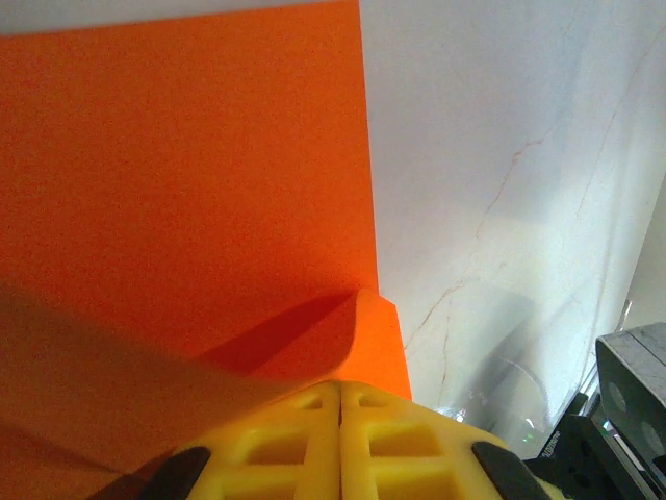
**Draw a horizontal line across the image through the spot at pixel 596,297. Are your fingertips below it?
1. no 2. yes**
2.

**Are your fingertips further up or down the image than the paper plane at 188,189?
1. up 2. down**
2.

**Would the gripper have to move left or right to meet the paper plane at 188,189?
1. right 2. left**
2.

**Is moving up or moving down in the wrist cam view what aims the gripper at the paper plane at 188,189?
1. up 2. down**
1.

